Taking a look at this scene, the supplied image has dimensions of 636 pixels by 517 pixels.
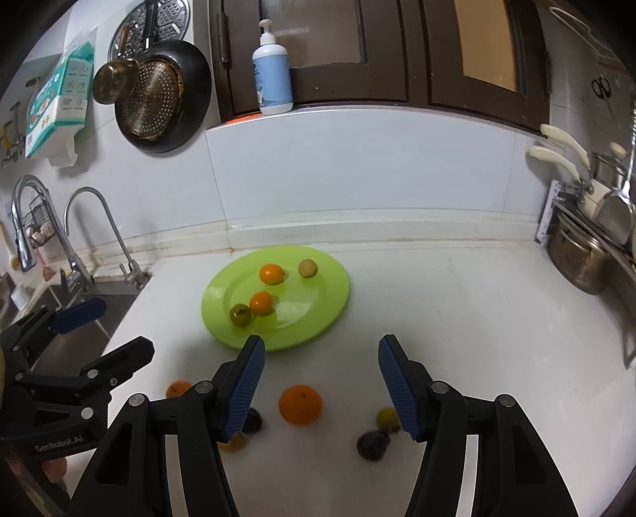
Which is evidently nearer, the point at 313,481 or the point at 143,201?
the point at 313,481

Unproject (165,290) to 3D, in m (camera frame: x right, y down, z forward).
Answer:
(-0.292, 0.033, 0.394)

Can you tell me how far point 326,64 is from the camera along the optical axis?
1.069 feet

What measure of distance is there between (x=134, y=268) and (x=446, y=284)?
23.70 inches

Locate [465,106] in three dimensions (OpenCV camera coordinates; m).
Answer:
(0.288, -0.333, 0.342)

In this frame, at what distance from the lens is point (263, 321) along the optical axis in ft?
1.039

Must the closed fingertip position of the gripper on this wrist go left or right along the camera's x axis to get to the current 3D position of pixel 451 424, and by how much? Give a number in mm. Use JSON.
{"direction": "right", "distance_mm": 37}

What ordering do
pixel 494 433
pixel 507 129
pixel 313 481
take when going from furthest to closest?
pixel 507 129 > pixel 313 481 > pixel 494 433

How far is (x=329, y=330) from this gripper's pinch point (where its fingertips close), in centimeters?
17.9

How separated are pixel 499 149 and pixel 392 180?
0.770 feet

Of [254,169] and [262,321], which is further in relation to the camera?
[254,169]

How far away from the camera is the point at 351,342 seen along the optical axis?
286 mm

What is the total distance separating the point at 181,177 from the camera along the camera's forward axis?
39.3cm

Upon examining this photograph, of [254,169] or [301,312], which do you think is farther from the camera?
[254,169]

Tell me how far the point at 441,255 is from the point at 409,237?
7.2cm

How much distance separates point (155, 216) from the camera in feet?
1.462

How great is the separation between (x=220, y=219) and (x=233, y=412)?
44.8cm

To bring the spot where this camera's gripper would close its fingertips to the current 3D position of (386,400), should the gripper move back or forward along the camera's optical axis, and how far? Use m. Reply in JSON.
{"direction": "forward", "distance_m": 0.093}

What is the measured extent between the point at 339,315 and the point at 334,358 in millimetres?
66

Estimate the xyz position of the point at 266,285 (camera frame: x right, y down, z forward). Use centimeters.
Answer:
(-8.5, 1.9, 37.5)

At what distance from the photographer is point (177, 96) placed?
260 millimetres

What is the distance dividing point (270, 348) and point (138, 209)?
1.503 feet

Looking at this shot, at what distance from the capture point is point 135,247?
479mm

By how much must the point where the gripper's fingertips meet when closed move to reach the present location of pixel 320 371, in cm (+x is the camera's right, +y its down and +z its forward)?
(-0.1, 7.3, 13.0)

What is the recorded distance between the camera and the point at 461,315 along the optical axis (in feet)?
0.976

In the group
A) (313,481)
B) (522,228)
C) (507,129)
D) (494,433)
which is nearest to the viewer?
(494,433)

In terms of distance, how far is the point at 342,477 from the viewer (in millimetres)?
163
